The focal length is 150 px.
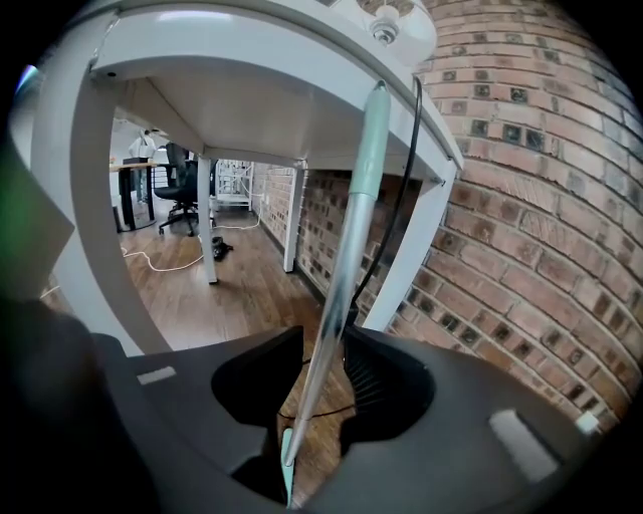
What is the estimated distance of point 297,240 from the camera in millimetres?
1011

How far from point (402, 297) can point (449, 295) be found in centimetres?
12.6

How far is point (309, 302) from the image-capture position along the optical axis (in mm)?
839

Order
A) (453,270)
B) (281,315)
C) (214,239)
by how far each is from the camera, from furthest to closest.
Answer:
(214,239)
(281,315)
(453,270)

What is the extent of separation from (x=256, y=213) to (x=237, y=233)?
27.31 inches

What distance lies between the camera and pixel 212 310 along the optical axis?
62.4 centimetres

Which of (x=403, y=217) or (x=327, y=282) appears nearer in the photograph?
(x=403, y=217)

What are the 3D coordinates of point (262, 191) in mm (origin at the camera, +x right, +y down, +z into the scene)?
(-755, -776, 1758)

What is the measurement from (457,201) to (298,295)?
840 mm

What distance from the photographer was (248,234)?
1569 mm

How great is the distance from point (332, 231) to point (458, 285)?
20.82 inches

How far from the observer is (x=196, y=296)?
2.179ft

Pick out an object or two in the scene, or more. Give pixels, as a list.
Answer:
- white table (251,59)
- broom (348,262)

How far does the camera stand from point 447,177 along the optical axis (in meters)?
0.23

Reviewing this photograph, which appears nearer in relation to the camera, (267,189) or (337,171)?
(337,171)

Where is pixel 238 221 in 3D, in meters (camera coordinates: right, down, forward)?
(-1.155, -0.433, 1.904)

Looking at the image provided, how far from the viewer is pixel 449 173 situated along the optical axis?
0.735 feet

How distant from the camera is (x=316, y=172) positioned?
75.7cm
